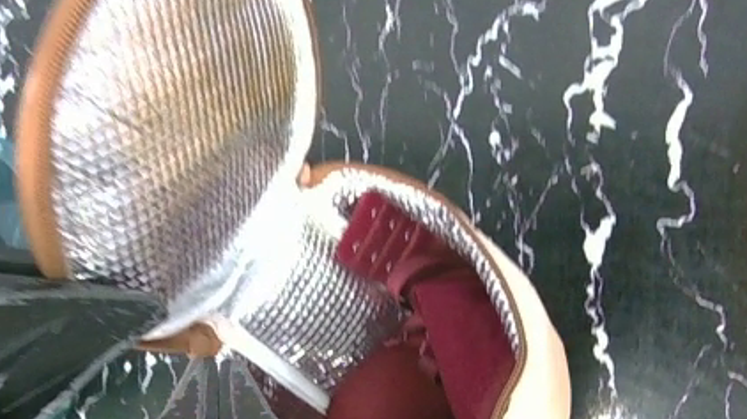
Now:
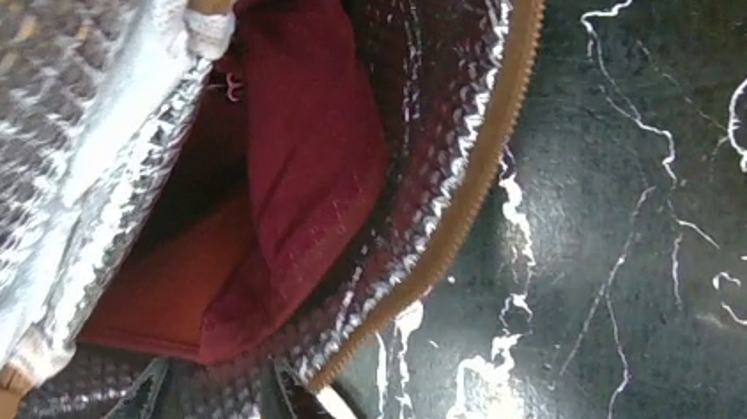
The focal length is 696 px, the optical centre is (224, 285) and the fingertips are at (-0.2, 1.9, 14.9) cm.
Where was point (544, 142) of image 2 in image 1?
[627, 304]
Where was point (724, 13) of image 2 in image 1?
out of view
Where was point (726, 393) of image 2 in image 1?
out of view
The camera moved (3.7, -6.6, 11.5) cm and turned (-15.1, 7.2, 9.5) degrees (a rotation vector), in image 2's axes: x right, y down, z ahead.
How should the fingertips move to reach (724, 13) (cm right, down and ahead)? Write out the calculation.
Same point in image 1: out of view, so can't triangulate
Estimated depth ≈ 24.2 cm
Right of the camera ≈ 17.7 cm
Down from the camera ≈ -9.6 cm
Offset = (right, down, depth) − fingertips = (17.7, -9.6, 24.2) − (-0.2, 1.9, 14.9) = (17.9, -11.5, 9.3) cm
Between the fingers? no
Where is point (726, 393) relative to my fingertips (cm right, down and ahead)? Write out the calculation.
Same point in image 1: out of view, so can't triangulate
Estimated depth ≈ 26.6 cm
Right of the camera ≈ 19.5 cm
Down from the camera ≈ 4.2 cm
Offset = (right, down, depth) − fingertips = (19.5, 4.2, 26.6) − (-0.2, 1.9, 14.9) = (19.7, 2.3, 11.7) cm
Between the fingers? no
